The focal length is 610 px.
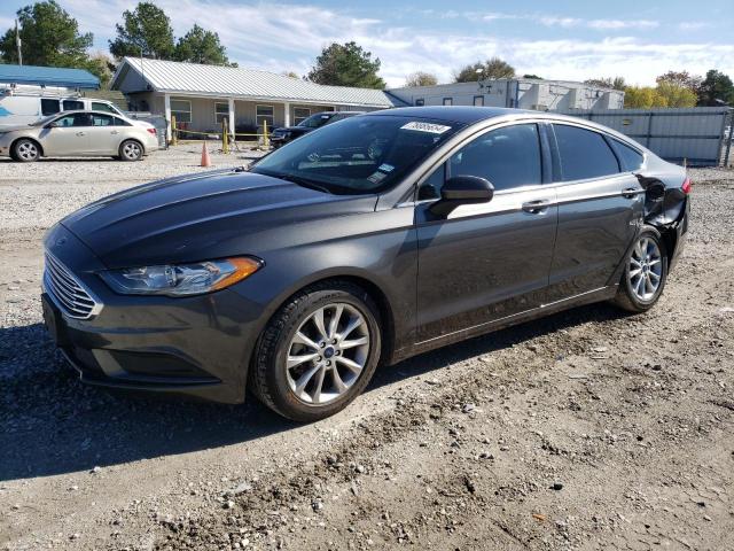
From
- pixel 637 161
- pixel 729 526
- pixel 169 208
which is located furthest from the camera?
pixel 637 161

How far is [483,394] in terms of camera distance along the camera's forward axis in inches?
148

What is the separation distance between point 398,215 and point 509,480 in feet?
4.97

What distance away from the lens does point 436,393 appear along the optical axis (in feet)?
12.3

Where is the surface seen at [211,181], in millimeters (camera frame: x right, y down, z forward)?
(-1005, -604, 3951)

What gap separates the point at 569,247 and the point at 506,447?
178 cm

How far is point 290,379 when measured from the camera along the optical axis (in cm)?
316

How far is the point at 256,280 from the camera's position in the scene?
2.94 meters

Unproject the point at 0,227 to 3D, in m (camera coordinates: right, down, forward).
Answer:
(-4.66, -0.60, 7.76)

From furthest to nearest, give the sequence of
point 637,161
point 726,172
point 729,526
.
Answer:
point 726,172, point 637,161, point 729,526

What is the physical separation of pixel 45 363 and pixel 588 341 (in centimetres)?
383

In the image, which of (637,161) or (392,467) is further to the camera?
(637,161)

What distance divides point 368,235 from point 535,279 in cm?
147

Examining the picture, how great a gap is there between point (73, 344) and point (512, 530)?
7.35 feet

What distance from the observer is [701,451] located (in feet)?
10.6

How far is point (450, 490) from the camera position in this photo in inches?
111

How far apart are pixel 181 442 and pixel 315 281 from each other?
1.07 meters

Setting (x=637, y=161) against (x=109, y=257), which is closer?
(x=109, y=257)

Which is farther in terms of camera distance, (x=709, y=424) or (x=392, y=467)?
(x=709, y=424)

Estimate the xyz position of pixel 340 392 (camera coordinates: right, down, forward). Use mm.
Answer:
(-150, 646, 3393)

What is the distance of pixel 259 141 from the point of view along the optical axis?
108 feet

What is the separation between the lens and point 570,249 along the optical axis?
4398mm

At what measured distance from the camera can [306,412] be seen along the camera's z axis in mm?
3256
